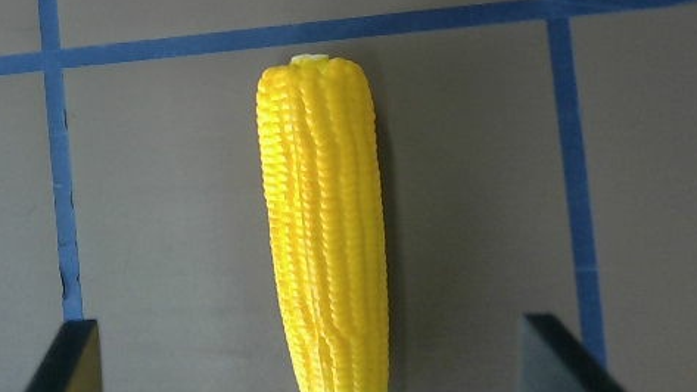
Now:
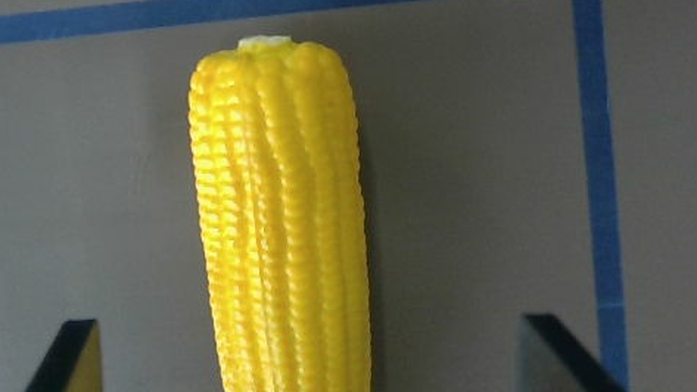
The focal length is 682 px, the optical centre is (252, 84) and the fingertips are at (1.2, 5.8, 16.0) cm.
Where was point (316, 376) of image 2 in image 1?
[342, 294]
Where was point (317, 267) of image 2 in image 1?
[342, 212]
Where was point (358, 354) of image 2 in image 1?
[375, 282]
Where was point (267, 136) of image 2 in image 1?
[306, 119]
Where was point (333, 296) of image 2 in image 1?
[354, 237]
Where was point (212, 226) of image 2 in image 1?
[271, 185]
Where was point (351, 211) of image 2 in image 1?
[368, 177]
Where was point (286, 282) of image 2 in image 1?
[320, 223]
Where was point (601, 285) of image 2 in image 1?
[578, 251]
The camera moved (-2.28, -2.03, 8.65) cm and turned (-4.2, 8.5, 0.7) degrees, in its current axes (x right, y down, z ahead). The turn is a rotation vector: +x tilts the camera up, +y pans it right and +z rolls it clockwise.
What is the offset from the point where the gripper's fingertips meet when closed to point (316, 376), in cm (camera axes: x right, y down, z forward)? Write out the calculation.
Match in image 1: (342, 294)
Lens distortion: small
With the camera's turn undone = (342, 294) rotated by (4.2, -8.5, -0.7) degrees = (242, 238)
Disparity in y = 238 - 376 = -138 px
Pixels from centre = 238 - 84 = 154 px
Depth = (focal length × move down - pixels from centre × move ahead) / disparity = (682 × (-2.03) - 154 × 8.65) / (-138) = (-1384.46 - 1332.1) / (-138) = -2716.56 / (-138) = 19.7 cm
Right of the camera = (x - centre x) × depth / focal length = (316 - 252) × 19.7 / 682 = 1.8 cm
Down from the camera = (y - centre y) × depth / focal length = (376 - 84) × 19.7 / 682 = 8.4 cm
Offset = (right, down, depth) - fingertips = (1.8, 8.4, 19.7) - (1.2, 5.8, 16.0) = (0.6, 2.6, 3.7) cm
If I closed now, would that point be between the fingertips? no
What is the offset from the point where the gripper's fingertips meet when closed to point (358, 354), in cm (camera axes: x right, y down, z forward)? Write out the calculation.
Match in image 1: (375, 282)
Lens distortion: small
With the camera's turn undone = (375, 282) rotated by (4.2, -8.5, -0.7) degrees = (273, 225)
Disparity in y = 225 - 354 = -129 px
Pixels from centre = 225 - 84 = 141 px
Depth = (focal length × move down - pixels from centre × move ahead) / disparity = (682 × (-2.03) - 141 × 8.65) / (-129) = (-1384.46 - 1219.65) / (-129) = -2604.11 / (-129) = 20.2 cm
Right of the camera = (x - centre x) × depth / focal length = (358 - 252) × 20.2 / 682 = 3.1 cm
Down from the camera = (y - centre y) × depth / focal length = (354 - 84) × 20.2 / 682 = 8.0 cm
Offset = (right, down, depth) - fingertips = (3.1, 8.0, 20.2) - (1.2, 5.8, 16.0) = (1.9, 2.2, 4.2) cm
If I closed now, would that point be between the fingertips? no
